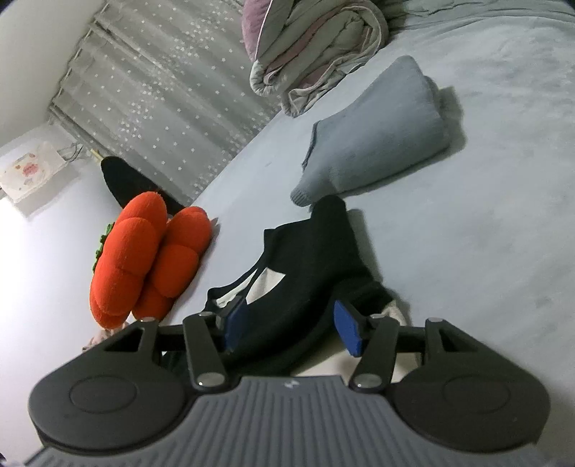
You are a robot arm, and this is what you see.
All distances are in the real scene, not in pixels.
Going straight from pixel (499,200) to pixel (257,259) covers 0.293 m.
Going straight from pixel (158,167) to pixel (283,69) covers 1.973 m.
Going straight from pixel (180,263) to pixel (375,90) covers 0.487 m.
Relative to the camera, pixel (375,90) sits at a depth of 0.257 m.
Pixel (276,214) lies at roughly 0.405 m from the camera.
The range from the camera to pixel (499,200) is 0.135 m.
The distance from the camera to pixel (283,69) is 0.705 m.
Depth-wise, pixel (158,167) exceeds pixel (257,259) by 1.884 m.
